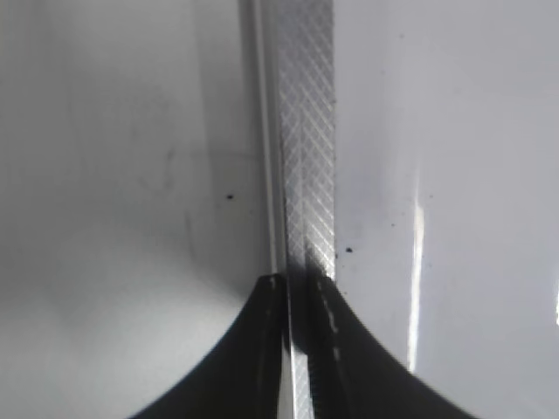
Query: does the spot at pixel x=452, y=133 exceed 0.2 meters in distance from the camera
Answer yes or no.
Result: No
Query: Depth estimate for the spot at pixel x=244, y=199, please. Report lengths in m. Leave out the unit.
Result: 0.119
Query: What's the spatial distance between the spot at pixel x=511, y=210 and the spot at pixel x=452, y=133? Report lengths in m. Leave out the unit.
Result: 0.037
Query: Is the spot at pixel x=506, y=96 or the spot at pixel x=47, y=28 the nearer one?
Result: spot at pixel x=47, y=28
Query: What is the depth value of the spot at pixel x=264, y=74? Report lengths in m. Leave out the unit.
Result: 0.109
